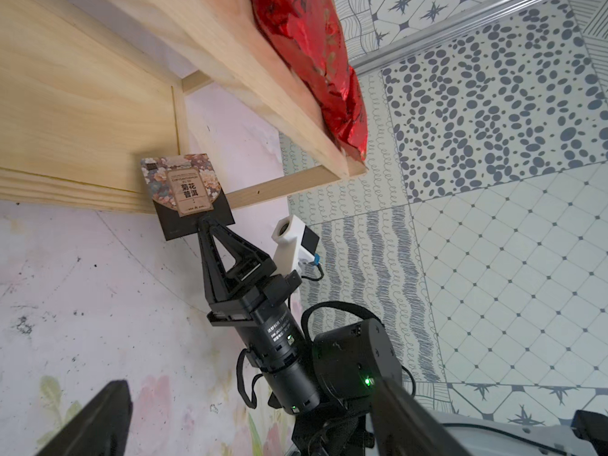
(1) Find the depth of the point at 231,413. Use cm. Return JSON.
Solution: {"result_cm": 40.9}
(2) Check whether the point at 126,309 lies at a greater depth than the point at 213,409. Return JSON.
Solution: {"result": false}
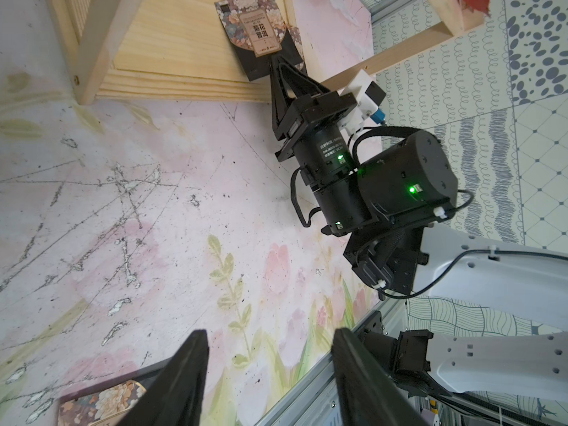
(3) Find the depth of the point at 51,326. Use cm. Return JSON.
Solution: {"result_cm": 16.5}
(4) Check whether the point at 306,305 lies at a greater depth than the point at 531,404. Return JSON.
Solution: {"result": false}
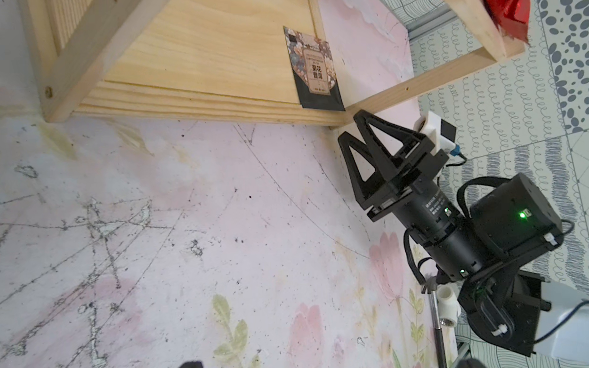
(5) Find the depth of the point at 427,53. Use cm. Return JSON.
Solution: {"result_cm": 79.8}
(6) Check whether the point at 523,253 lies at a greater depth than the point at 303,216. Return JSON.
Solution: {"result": false}
